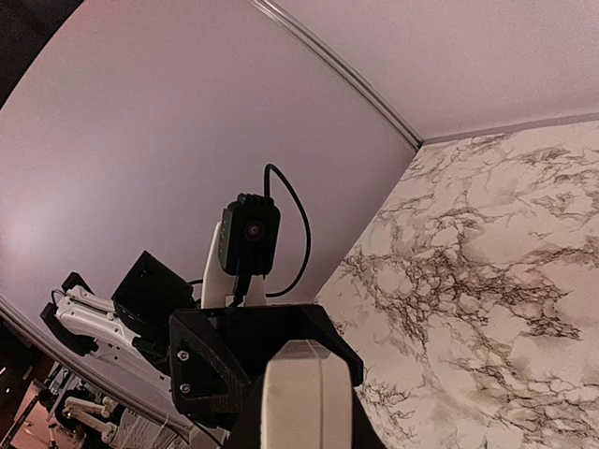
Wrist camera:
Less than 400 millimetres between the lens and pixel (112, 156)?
No.

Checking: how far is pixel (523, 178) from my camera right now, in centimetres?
40.1 centimetres, roughly.

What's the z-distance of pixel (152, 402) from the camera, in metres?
About 0.720 metres from the camera.

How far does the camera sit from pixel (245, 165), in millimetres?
I'd estimate 728 millimetres.

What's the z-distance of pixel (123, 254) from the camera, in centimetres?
66.6 centimetres.

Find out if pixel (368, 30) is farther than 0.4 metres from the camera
Yes.

